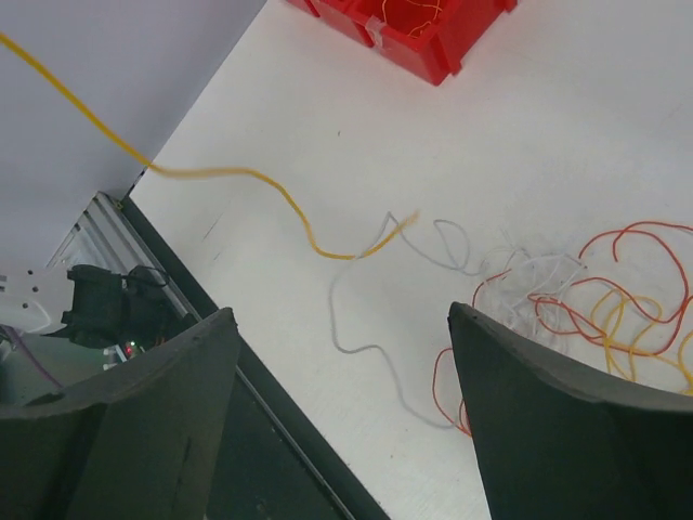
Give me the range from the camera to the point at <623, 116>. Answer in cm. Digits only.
38.3
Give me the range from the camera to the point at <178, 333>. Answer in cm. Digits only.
56.2
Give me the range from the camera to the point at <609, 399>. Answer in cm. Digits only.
6.8
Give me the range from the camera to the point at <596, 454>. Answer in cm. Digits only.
6.3
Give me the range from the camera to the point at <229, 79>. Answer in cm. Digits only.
66.3
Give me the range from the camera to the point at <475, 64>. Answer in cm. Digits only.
46.7
